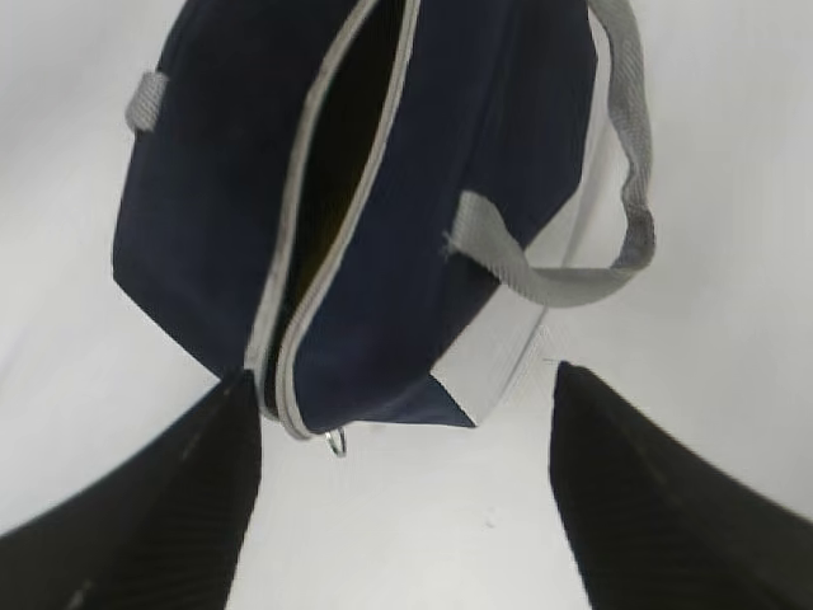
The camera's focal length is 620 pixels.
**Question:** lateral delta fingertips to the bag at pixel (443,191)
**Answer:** Should be 0.5 in right.

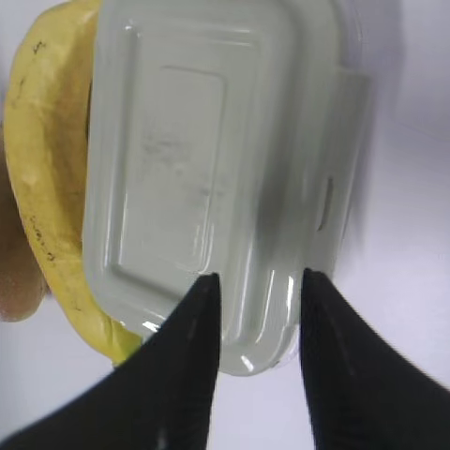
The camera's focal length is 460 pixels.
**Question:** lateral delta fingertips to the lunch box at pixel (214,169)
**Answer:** Should be 0.6 in left.

